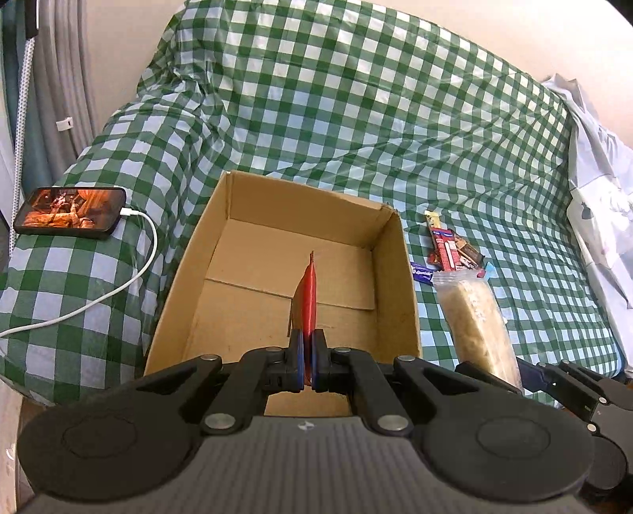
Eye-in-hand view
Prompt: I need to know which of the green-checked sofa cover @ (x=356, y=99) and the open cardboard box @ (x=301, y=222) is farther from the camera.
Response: The green-checked sofa cover is the more distant one.

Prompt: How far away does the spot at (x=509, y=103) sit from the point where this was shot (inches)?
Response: Somewhere near 23.3 in.

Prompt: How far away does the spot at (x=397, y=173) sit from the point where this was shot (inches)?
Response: 25.9 in or so.

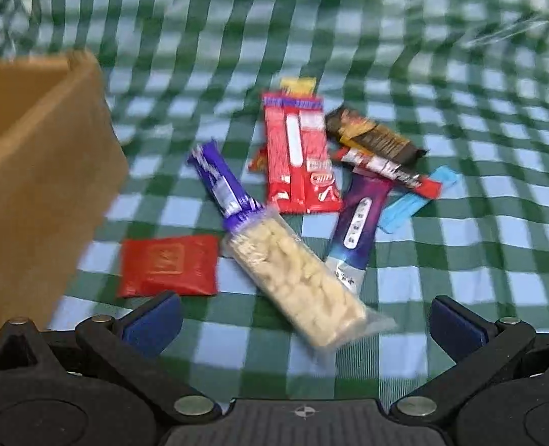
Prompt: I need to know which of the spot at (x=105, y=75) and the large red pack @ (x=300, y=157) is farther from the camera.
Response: The spot at (x=105, y=75) is the more distant one.

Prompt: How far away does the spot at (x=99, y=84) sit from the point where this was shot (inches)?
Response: Somewhere near 11.2 in.

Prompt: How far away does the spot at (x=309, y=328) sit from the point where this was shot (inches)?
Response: 8.7 in or so.

